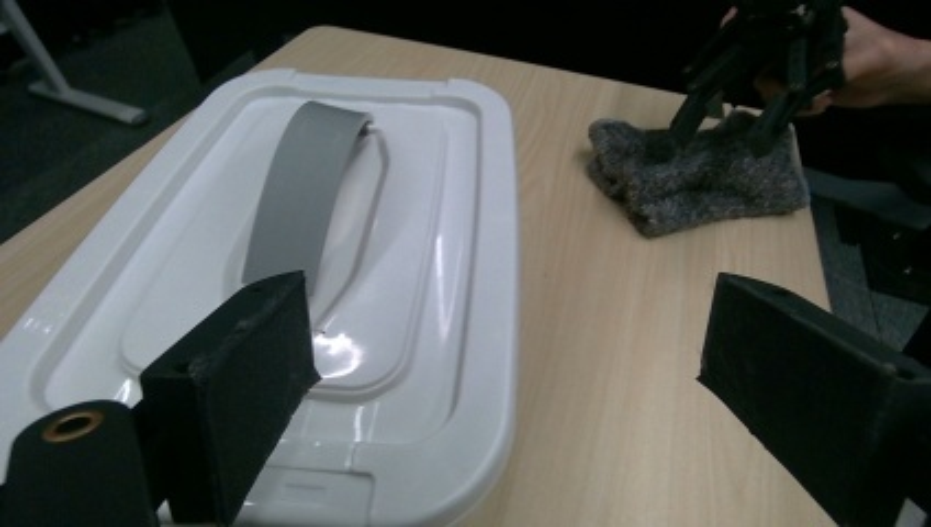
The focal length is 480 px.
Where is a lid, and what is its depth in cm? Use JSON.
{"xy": [363, 273], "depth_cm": 18.1}
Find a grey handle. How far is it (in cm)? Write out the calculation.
Position in the image: (299, 181)
Edges: (265, 185), (334, 208)
Apparent size = √((334 - 265)² + (208 - 185)²) = 73 px
Actual size ≈ 2.5 cm
Depth = focal length · actual size / apparent size = 480 · 2.5 / 73 = 16.4 cm
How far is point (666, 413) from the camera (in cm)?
28.8
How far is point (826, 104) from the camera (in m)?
0.391
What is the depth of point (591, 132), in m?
0.433
